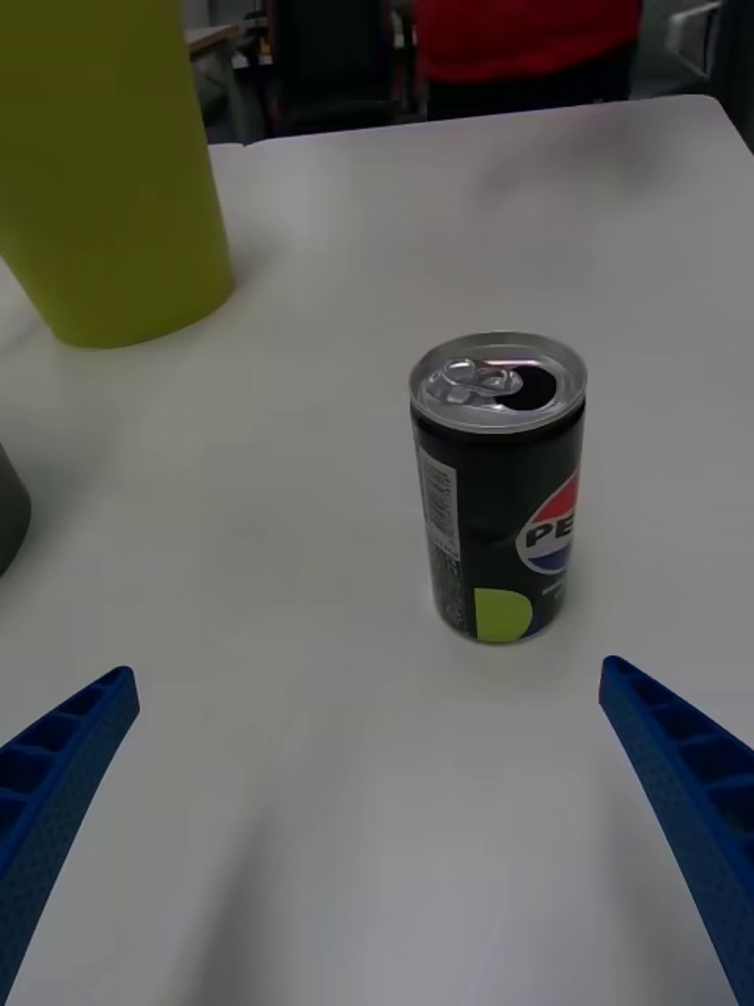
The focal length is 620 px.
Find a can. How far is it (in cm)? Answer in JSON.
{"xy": [498, 442], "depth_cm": 17.1}
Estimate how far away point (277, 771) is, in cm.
21.3
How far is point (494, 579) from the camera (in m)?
0.210
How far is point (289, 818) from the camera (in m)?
0.201
